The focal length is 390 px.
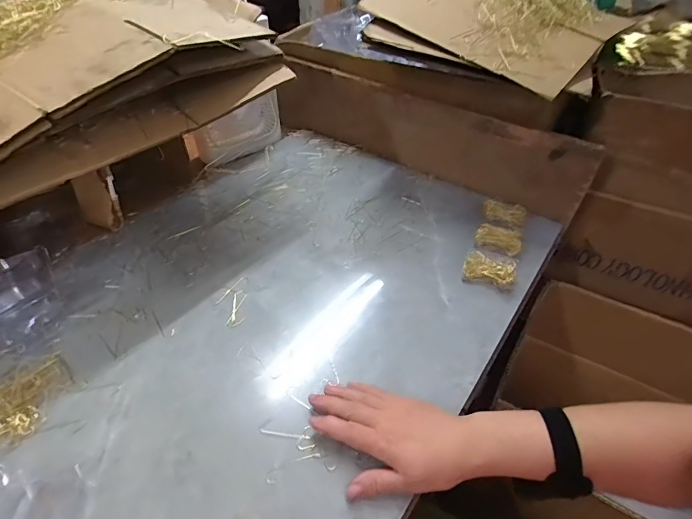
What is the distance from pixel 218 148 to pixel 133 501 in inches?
26.59

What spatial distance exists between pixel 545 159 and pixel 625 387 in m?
0.453

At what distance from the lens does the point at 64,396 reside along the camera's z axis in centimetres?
44.4

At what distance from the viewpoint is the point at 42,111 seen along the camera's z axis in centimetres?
39.7

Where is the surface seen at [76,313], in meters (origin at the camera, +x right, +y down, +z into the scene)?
(-0.359, 0.072, 0.522)

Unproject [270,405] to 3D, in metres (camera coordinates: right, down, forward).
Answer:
(-0.083, 0.160, 0.432)

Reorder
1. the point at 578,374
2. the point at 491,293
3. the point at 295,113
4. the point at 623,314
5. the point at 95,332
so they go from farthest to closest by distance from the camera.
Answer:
the point at 295,113, the point at 578,374, the point at 623,314, the point at 491,293, the point at 95,332

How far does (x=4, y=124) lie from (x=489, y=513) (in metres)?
0.780

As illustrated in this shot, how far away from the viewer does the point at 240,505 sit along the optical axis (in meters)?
0.359

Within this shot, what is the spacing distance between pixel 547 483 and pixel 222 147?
803 mm

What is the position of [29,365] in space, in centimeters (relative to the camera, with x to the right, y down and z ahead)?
(-37.1, 12.4, 46.0)

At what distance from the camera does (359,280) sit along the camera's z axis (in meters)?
0.572

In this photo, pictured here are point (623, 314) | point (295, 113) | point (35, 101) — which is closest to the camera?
point (35, 101)

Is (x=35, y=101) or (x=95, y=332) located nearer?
(x=35, y=101)

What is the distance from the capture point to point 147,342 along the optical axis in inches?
19.33

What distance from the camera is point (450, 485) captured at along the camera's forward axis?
14.20 inches

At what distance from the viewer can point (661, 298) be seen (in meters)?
0.711

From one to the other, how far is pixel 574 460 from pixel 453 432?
0.338 feet

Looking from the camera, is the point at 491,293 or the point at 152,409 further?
the point at 491,293

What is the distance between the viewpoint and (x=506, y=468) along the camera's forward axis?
0.354 m

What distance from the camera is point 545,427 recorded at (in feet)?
1.175

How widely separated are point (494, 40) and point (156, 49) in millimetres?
487

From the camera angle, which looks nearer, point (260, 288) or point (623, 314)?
point (260, 288)
